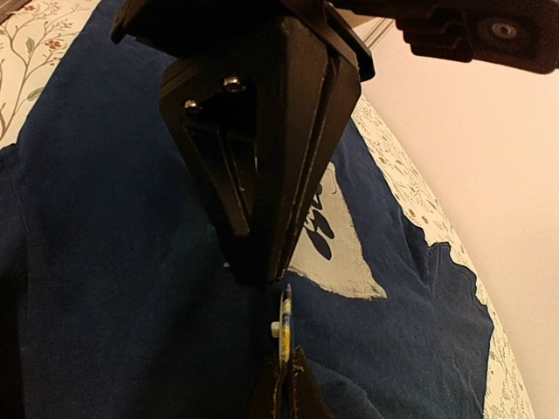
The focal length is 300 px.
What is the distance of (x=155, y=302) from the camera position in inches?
4.88

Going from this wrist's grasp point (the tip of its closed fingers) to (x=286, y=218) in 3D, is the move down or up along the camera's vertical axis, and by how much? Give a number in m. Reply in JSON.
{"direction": "up", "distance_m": 0.049}

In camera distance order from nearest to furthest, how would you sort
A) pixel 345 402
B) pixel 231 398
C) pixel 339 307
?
pixel 231 398, pixel 345 402, pixel 339 307

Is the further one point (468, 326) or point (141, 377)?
point (468, 326)

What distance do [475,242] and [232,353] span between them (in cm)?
52.5

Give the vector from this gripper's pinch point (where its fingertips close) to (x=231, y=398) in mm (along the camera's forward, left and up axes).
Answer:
(23, 24, -35)

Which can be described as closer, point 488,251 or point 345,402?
point 345,402

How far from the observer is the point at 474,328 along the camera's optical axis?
0.991ft

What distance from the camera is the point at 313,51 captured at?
78mm

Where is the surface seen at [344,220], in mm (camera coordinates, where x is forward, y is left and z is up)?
(267, -58, -11)

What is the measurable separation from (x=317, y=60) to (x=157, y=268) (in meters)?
0.116

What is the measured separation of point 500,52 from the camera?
6.1cm

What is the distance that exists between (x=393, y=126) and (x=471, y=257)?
1.164 ft

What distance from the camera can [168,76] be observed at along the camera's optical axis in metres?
0.104

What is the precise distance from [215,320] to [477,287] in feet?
1.477

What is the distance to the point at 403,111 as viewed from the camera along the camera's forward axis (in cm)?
64.3

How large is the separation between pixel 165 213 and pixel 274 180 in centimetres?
9.8

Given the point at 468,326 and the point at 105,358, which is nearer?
the point at 105,358

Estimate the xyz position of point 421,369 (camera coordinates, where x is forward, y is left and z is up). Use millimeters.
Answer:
(200, -115, -132)

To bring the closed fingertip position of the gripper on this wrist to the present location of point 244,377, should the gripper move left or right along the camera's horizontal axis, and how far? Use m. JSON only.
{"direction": "left", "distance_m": 0.019}

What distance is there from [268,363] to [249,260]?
1.30 inches

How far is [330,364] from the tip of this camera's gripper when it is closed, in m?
0.082

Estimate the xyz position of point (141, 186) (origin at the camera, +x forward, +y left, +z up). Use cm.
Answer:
(15.8, 8.0, 1.2)

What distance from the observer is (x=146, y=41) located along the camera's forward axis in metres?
0.086

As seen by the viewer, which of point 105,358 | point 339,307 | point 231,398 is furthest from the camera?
point 339,307

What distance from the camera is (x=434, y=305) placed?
274 millimetres

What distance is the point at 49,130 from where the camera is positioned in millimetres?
136
